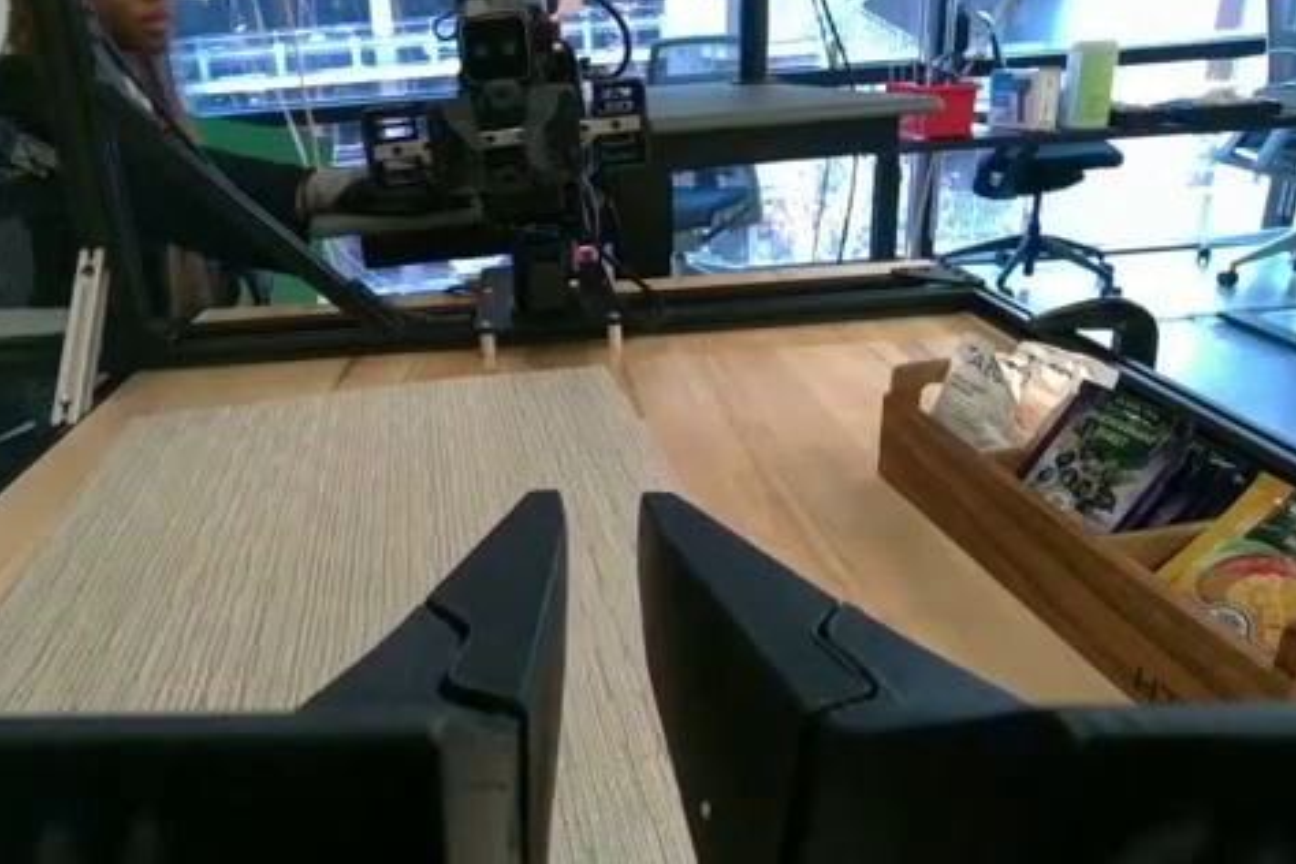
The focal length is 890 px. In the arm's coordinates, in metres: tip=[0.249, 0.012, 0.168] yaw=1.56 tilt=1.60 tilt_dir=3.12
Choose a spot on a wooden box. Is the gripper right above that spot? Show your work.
Wooden box: at (1136, 627)
Spot straight below the gripper: below the picture
Gap right in the picture: about 0.199 m
Gap up in the picture: about 0.177 m
Picture right, in the arm's axes = (cos(yaw), sin(yaw)) = (cos(1.56), sin(1.56)) = (0.011, 1.000)
Picture up, in the arm's axes = (-sin(yaw), cos(yaw)) = (-1.000, 0.011)
Move = gap right * picture right + gap up * picture up = 0.199 * (0.011, 1.000) + 0.177 * (-1.000, 0.011) = (-0.175, 0.201) m
Target = tip + move = (0.249, 0.012) + (-0.175, 0.201) = (0.074, 0.213) m
Distance to move = sqrt((-0.175)^2 + 0.201^2) = 0.267 m
Lined up (within 0.02 m)? 0.267 >= 0.02, so no
